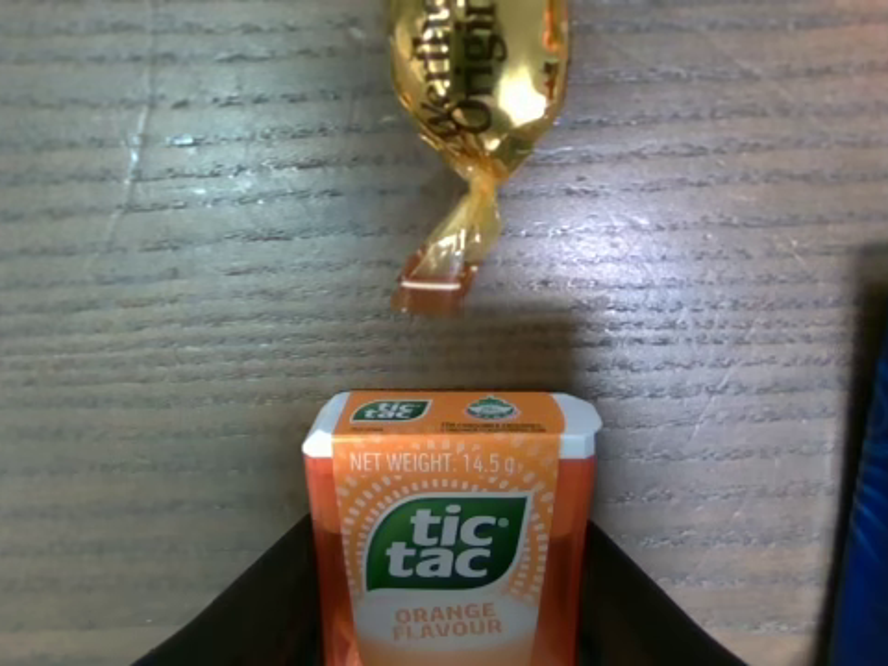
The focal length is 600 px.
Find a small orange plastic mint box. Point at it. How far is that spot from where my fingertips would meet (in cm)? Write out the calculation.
Where the fingertips would meet: pixel (438, 556), depth ≈ 9.6 cm
Small orange plastic mint box: pixel (446, 472), depth ≈ 7.2 cm
Forward = object depth - fingertip depth = 7.2 - 9.6 = -2.4 cm
Right of the fingertips ≈ 0.1 cm
Down from the fingertips ≈ -1.9 cm
Straight-line distance = √(forward² + right² + down²) = √((-2.4)² + 0.1² + (-1.9)²) = 3.1 cm
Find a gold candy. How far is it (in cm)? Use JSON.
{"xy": [480, 49], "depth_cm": 6.8}
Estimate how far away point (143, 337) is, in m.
0.082
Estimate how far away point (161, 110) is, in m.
0.074
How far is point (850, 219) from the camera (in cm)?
8.2
